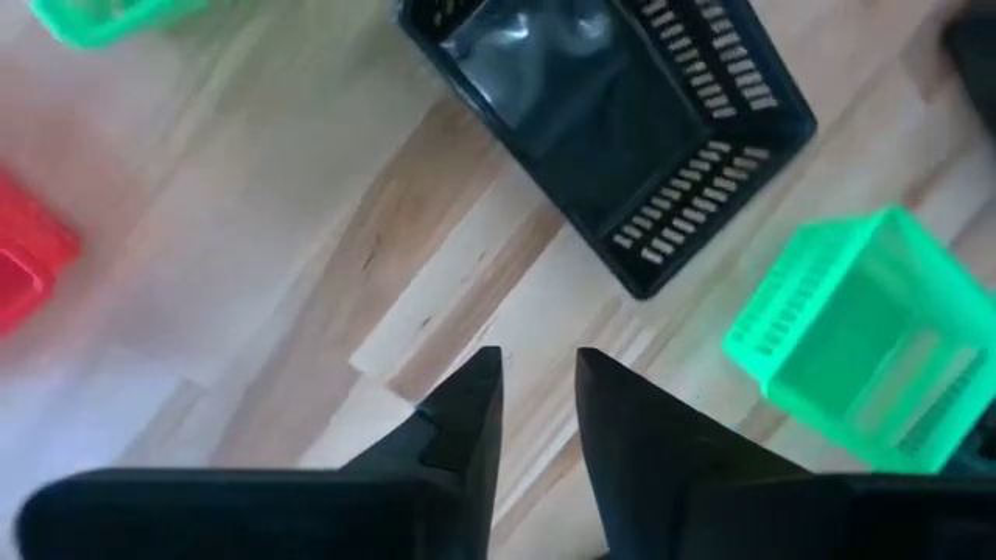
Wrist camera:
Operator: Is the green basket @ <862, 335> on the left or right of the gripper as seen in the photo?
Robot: right
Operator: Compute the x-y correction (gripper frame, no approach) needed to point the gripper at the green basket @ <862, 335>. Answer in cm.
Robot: right 22.6 cm, down 8.7 cm
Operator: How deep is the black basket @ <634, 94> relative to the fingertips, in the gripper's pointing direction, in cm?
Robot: 17.6 cm
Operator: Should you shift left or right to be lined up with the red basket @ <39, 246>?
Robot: left
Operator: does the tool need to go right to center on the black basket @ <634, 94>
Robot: yes
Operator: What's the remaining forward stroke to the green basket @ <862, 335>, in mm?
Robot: 200 mm
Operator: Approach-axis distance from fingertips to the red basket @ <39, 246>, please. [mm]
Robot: 75 mm
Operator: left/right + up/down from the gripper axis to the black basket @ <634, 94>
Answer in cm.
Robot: right 5.6 cm, up 5.9 cm
